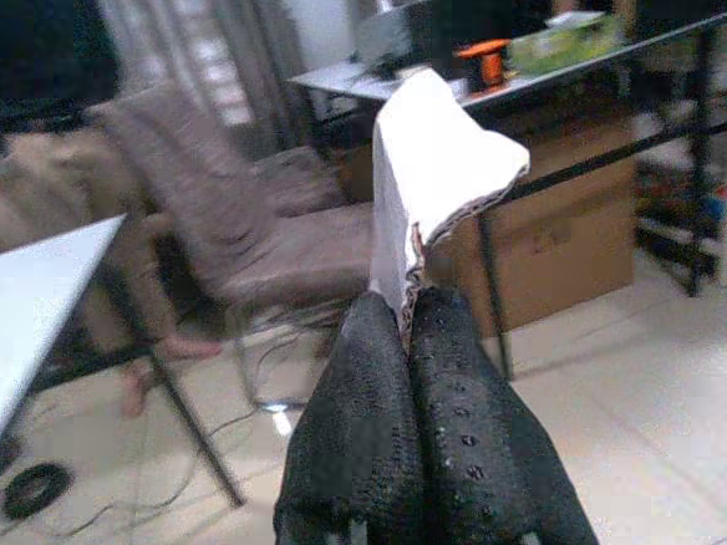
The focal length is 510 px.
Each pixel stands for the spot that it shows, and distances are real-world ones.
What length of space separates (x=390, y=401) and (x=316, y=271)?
3.435ft

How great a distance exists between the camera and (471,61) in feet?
3.038

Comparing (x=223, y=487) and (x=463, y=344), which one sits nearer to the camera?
(x=463, y=344)

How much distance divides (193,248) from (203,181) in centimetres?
16.2

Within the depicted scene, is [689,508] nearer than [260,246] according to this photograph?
Yes

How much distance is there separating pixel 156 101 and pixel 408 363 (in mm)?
1227

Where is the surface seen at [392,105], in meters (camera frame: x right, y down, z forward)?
(0.006, -0.035, 0.107)

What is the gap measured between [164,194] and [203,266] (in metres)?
0.184

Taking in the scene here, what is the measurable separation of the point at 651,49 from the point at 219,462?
1188 millimetres

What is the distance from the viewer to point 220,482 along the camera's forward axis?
1077 mm

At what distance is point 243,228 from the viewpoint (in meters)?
1.246

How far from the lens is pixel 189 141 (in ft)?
3.891

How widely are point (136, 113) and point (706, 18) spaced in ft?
3.810

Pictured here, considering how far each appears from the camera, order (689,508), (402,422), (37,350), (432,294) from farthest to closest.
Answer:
(689,508), (37,350), (432,294), (402,422)

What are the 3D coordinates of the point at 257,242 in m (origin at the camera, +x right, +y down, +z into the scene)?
(-0.269, -0.076, 1.281)

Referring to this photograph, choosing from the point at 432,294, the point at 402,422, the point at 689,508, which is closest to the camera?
the point at 402,422

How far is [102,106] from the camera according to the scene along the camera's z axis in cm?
102.6

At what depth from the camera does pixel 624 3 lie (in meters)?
0.988

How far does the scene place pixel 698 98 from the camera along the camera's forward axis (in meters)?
1.104

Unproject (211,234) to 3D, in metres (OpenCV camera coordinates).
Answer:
(-0.347, -0.085, 1.148)

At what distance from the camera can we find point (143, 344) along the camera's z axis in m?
0.892

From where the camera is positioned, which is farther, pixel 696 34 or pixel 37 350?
pixel 696 34

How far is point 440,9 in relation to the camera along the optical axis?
43.37 inches
